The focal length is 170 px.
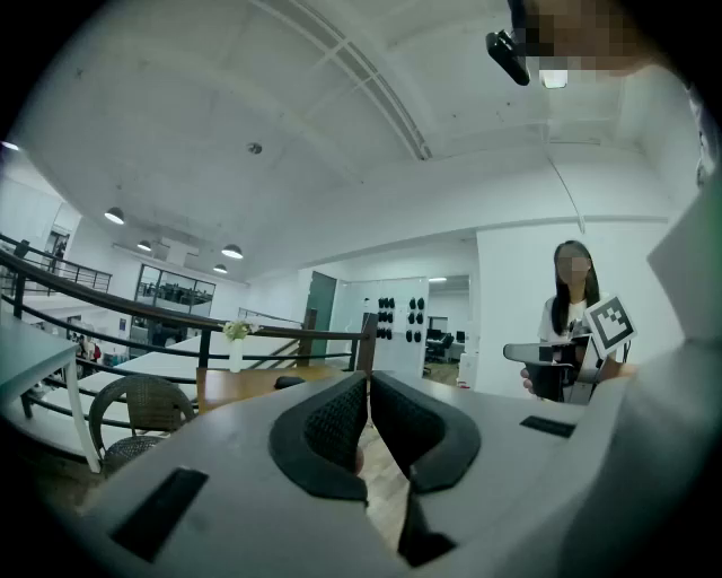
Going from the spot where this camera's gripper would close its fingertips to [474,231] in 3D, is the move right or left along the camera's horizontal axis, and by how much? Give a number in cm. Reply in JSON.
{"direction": "right", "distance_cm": 109.0}

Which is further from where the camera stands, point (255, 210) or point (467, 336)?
point (255, 210)

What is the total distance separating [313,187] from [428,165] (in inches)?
85.27

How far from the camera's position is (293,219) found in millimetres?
3908

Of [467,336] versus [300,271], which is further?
[300,271]

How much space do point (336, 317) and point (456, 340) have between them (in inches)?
178.63

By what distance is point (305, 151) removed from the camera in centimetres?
220.3

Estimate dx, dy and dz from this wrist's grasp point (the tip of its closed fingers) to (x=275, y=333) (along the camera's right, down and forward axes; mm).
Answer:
(-670, 285, 1054)

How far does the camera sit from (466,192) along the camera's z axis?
1.54 metres

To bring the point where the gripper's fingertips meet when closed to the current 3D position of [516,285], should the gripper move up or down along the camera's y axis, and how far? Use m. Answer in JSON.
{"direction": "up", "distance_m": 0.080}

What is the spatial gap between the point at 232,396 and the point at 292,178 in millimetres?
3416

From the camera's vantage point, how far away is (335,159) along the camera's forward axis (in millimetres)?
2315

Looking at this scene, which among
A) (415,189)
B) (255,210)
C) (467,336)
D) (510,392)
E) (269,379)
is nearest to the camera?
(269,379)

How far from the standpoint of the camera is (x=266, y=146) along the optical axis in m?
2.01

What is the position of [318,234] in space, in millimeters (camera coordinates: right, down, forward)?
(-877, -1028, 3107)

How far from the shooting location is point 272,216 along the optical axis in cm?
373.7

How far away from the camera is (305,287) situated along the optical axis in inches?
159.60

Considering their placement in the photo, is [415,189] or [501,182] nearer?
[501,182]

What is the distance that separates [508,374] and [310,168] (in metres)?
3.79

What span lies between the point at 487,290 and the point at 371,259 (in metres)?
3.59

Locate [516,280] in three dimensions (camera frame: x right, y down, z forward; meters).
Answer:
(1.289, -0.065, 1.175)

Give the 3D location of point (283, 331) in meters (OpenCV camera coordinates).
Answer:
(-0.620, 0.331, 1.214)

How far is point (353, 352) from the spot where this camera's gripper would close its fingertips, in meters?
1.84

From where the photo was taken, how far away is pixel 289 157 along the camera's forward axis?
228.0cm

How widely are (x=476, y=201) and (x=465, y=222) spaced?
282mm

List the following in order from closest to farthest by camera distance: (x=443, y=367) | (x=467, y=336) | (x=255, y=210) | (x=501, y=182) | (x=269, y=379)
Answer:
1. (x=269, y=379)
2. (x=501, y=182)
3. (x=467, y=336)
4. (x=255, y=210)
5. (x=443, y=367)

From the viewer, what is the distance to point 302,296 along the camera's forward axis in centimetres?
399.1
